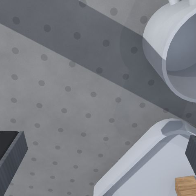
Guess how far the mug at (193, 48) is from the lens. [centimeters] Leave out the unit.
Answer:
20.9
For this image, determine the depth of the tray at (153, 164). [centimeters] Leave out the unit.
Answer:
29.4
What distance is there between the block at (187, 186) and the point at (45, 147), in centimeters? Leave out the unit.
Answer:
23.1
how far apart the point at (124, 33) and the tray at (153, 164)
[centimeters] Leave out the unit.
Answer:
20.7
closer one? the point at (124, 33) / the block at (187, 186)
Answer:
point at (124, 33)
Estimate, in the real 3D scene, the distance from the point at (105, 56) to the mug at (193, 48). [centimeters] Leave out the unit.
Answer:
10.2
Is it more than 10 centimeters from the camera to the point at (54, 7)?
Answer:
Yes
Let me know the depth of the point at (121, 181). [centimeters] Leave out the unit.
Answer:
31.3
